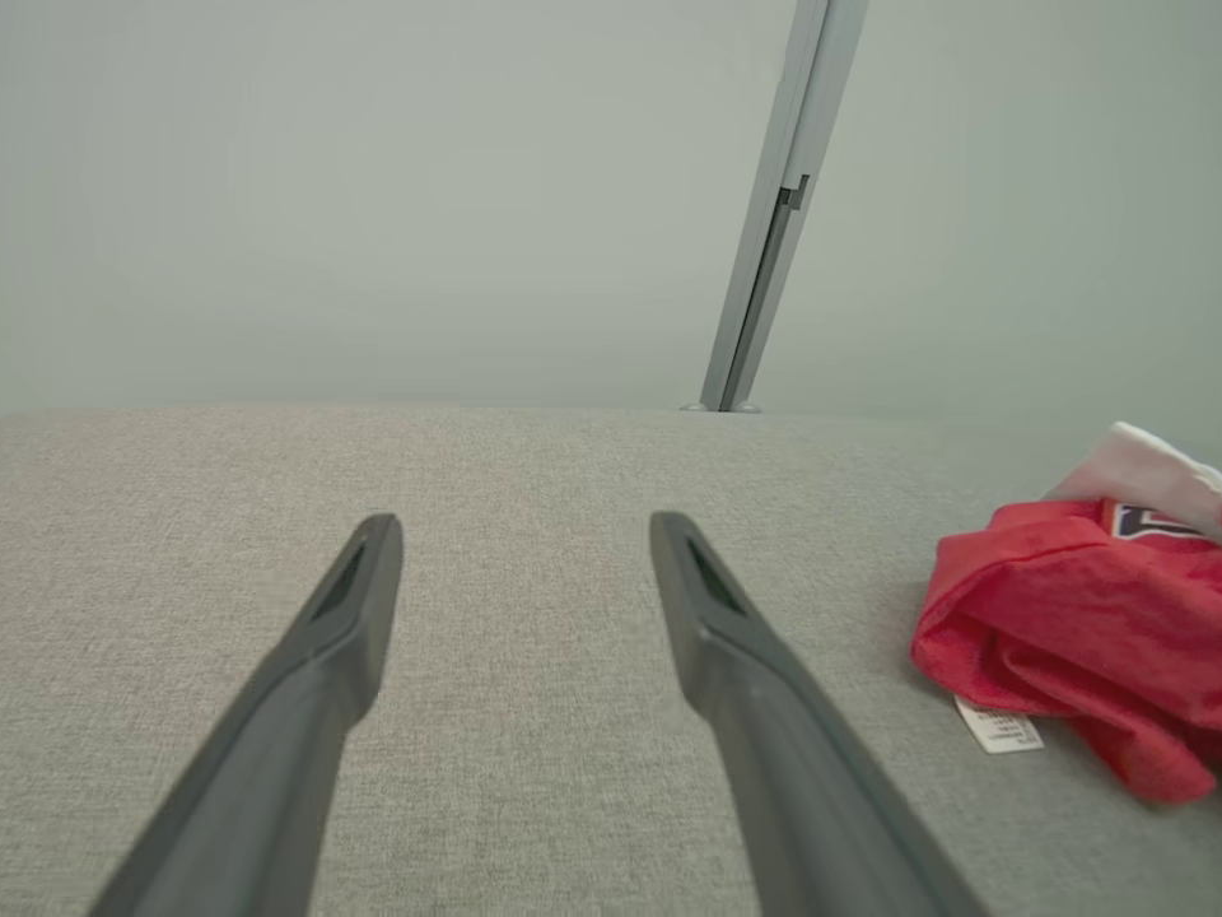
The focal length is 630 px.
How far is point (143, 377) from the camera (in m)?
0.700
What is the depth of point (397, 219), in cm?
63.3
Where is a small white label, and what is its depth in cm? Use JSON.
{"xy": [1002, 730], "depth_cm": 23.0}
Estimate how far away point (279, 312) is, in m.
0.674
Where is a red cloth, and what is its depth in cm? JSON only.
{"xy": [1127, 628], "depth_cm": 19.9}
